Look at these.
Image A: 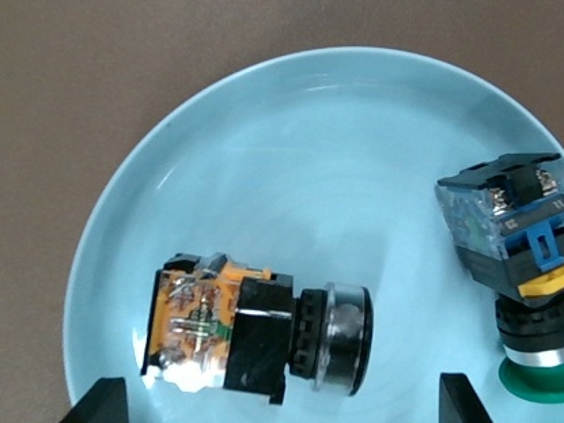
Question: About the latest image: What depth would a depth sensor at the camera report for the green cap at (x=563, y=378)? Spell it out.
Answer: seventeen centimetres

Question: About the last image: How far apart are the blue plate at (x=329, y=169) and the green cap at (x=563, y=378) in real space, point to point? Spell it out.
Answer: ten centimetres

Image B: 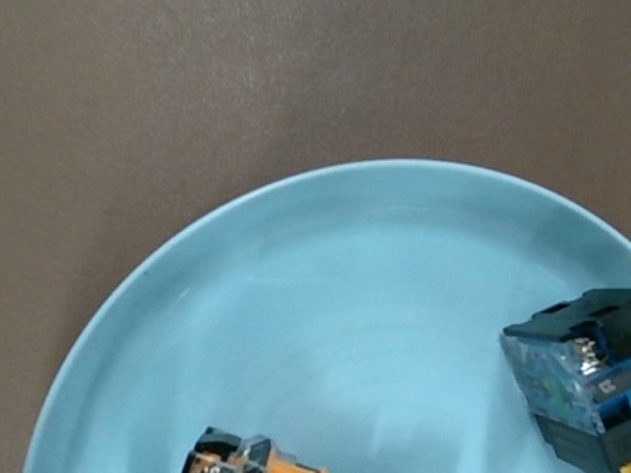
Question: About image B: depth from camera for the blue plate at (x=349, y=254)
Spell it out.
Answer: seventeen centimetres

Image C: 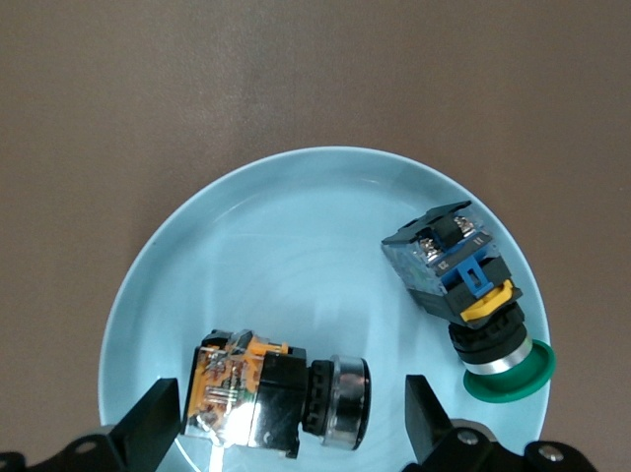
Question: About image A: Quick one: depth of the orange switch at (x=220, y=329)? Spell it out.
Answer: sixteen centimetres

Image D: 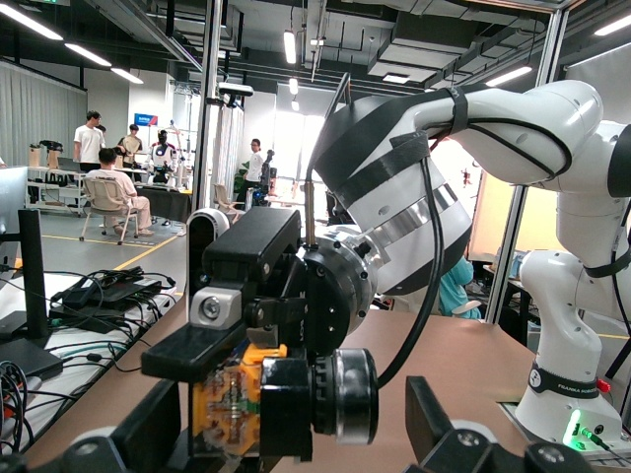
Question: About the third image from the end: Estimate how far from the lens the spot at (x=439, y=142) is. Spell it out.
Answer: eighteen centimetres

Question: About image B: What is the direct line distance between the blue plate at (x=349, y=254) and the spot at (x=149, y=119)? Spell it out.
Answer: six centimetres

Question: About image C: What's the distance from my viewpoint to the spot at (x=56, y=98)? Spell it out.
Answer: sixteen centimetres

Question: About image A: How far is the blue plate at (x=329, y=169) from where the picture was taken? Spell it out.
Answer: eighteen centimetres

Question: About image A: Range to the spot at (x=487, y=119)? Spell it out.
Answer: seventeen centimetres

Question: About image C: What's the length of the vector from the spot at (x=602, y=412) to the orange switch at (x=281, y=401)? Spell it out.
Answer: seventeen centimetres

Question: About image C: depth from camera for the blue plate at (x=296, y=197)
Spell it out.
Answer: seventeen centimetres

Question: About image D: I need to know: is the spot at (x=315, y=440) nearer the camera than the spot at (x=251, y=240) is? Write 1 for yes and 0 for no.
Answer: 0

